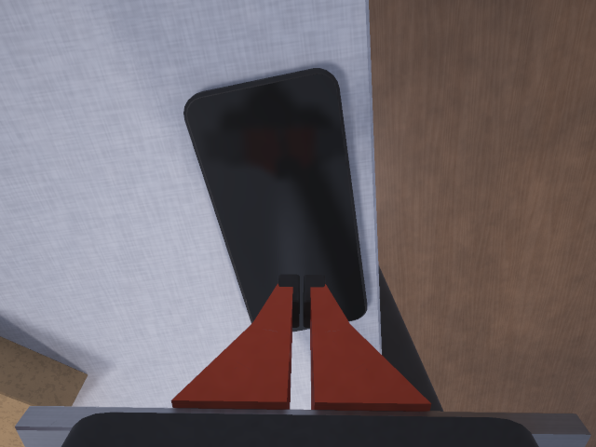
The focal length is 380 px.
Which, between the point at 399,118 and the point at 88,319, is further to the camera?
the point at 399,118

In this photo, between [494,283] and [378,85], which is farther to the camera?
[494,283]

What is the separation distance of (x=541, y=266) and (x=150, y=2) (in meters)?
1.35

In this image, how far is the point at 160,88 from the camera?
0.587 ft

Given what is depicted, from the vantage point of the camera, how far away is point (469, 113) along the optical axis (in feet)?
3.13

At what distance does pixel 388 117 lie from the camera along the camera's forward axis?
947 millimetres

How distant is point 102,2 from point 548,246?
1.33m

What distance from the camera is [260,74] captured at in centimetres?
17.9

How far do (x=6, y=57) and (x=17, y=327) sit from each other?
0.17 metres

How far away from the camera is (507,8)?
2.786 ft

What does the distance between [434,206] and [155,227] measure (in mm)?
981

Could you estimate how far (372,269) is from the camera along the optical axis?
236mm

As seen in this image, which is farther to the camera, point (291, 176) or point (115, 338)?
point (115, 338)

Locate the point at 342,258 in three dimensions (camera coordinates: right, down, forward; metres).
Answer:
(0.026, 0.020, 0.221)

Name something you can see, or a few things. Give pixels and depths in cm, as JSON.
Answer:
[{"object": "phone", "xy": [281, 184], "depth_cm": 19.7}]

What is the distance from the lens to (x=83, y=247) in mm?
216

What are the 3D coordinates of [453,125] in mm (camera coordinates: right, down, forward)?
(399, -252, 967)

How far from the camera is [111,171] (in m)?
0.20
